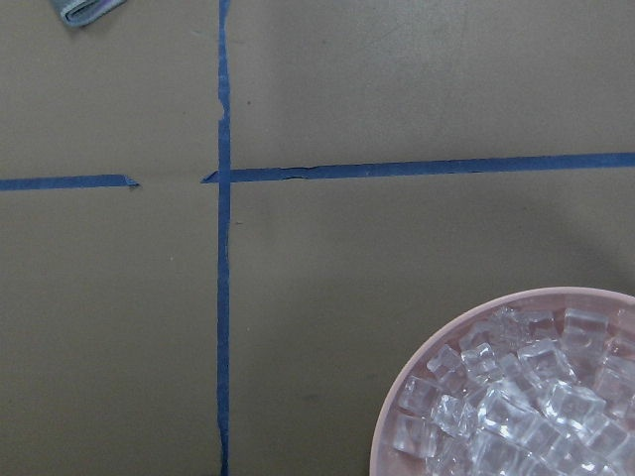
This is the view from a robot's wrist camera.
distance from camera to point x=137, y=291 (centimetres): 37.6
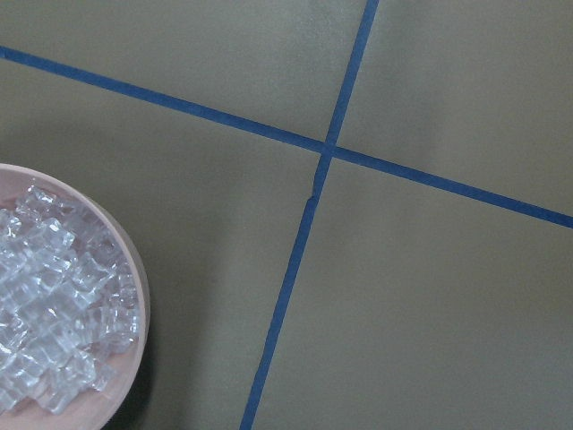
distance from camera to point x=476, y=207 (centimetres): 36.8
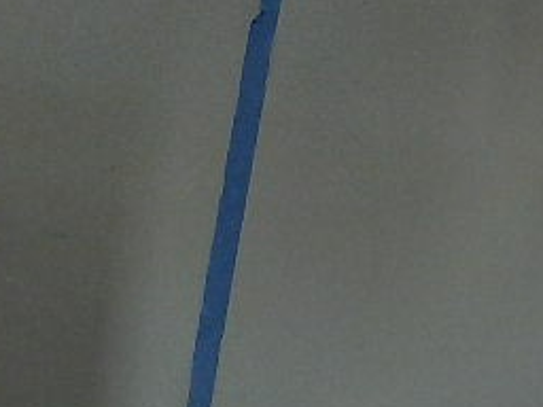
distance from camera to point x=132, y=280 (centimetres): 37.3
